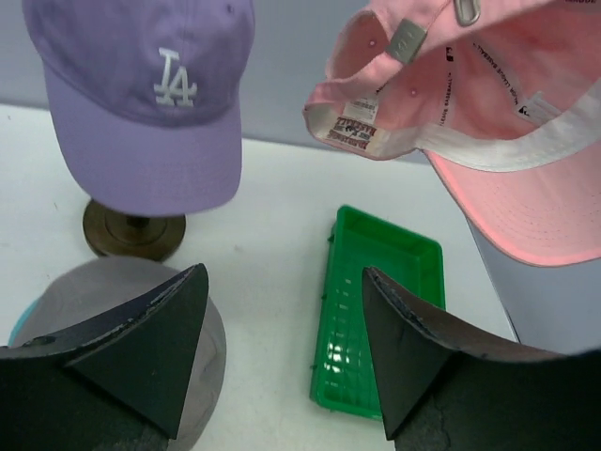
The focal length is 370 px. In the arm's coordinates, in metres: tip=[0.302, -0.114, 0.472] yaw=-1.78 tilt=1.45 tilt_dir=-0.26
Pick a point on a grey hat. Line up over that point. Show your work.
Grey hat: at (103, 284)
Where the gripper would land: (166, 401)
Offset right in the picture ≈ -0.097 m
Offset up in the picture ≈ 0.083 m
Picture right, in the arm's axes = (cos(yaw), sin(yaw)) = (cos(-1.78), sin(-1.78)) = (-0.208, -0.978)
Picture up, in the arm's axes = (-sin(yaw), cos(yaw)) = (0.978, -0.208)
Move = offset right · picture right + offset up · picture up = -0.097 · (-0.208, -0.978) + 0.083 · (0.978, -0.208) = (0.101, 0.078) m
Goal = tip + move = (0.302, -0.114) + (0.101, 0.078) = (0.403, -0.036) m
Length of the move = √(0.101² + 0.078²) = 0.128 m
Lined up to begin with (within 0.02 m)? 0.128 ≥ 0.02, so no
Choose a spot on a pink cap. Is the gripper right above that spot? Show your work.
Pink cap: at (486, 85)
Where the gripper would land: (166, 401)
Offset right in the picture ≈ 0.137 m
Offset up in the picture ≈ 0.163 m
Picture right, in the arm's axes = (cos(yaw), sin(yaw)) = (cos(-1.78), sin(-1.78)) = (-0.208, -0.978)
Picture up, in the arm's axes = (-sin(yaw), cos(yaw)) = (0.978, -0.208)
Move = offset right · picture right + offset up · picture up = 0.137 · (-0.208, -0.978) + 0.163 · (0.978, -0.208) = (0.131, -0.168) m
Goal = tip + move = (0.302, -0.114) + (0.131, -0.168) = (0.433, -0.282) m
Length of the move = √(0.131² + (-0.168)²) = 0.213 m
Lined up (within 0.02 m)? 0.213 ≥ 0.02, so no
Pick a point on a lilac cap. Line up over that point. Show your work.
Lilac cap: at (143, 74)
Where the gripper would land: (166, 401)
Offset right in the picture ≈ -0.089 m
Offset up in the picture ≈ 0.162 m
Picture right, in the arm's axes = (cos(yaw), sin(yaw)) = (cos(-1.78), sin(-1.78)) = (-0.208, -0.978)
Picture up, in the arm's axes = (-sin(yaw), cos(yaw)) = (0.978, -0.208)
Move = offset right · picture right + offset up · picture up = -0.089 · (-0.208, -0.978) + 0.162 · (0.978, -0.208) = (0.177, 0.053) m
Goal = tip + move = (0.302, -0.114) + (0.177, 0.053) = (0.479, -0.061) m
Length of the move = √(0.177² + 0.053²) = 0.185 m
Lined up to begin with (within 0.02 m)? 0.185 ≥ 0.02, so no
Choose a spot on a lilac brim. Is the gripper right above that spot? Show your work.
Lilac brim: at (136, 168)
Where the gripper would land: (166, 401)
Offset right in the picture ≈ -0.082 m
Offset up in the picture ≈ 0.128 m
Picture right, in the arm's axes = (cos(yaw), sin(yaw)) = (cos(-1.78), sin(-1.78)) = (-0.208, -0.978)
Picture up, in the arm's axes = (-sin(yaw), cos(yaw)) = (0.978, -0.208)
Move = offset right · picture right + offset up · picture up = -0.082 · (-0.208, -0.978) + 0.128 · (0.978, -0.208) = (0.142, 0.054) m
Goal = tip + move = (0.302, -0.114) + (0.142, 0.054) = (0.444, -0.060) m
Length of the move = √(0.142² + 0.054²) = 0.152 m
Lined up (within 0.02 m)? 0.152 ≥ 0.02, so no
